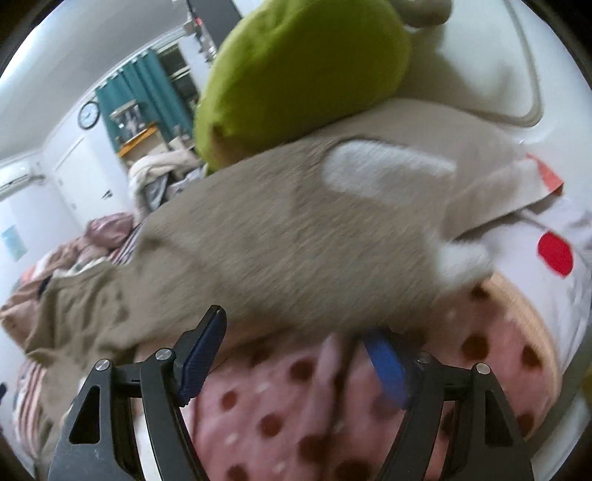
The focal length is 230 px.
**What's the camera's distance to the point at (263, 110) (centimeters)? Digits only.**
14

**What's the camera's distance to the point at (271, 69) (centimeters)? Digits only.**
11

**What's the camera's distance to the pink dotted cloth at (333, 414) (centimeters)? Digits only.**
10

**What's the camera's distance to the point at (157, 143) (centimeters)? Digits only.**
219

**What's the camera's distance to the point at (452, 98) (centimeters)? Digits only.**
14

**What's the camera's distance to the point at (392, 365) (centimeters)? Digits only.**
7

